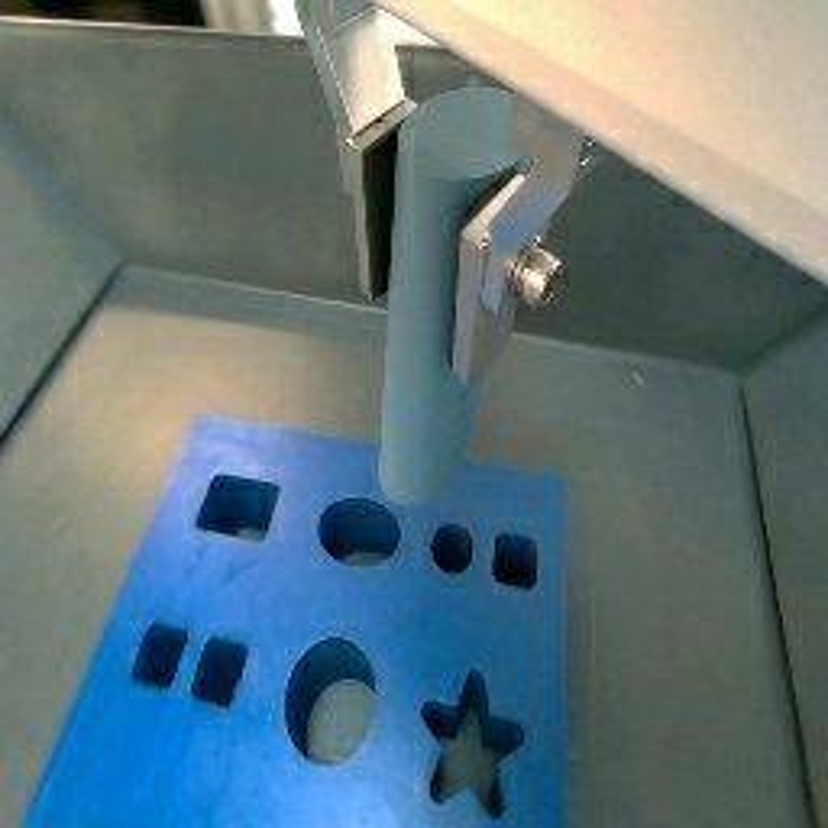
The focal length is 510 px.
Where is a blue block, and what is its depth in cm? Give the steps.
Pixel: (244, 599)
Edges: (111, 622), (564, 622)
Apparent size = 564 - 111 = 453 px
Real size ~ 22.7 cm
Depth = focal length * real size / apparent size = 510 * 22.7 / 453 = 25.6 cm
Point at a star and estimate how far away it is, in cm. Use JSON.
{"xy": [473, 739], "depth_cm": 24.6}
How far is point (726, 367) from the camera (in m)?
0.372
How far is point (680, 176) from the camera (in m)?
0.065
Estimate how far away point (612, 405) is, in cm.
36.8
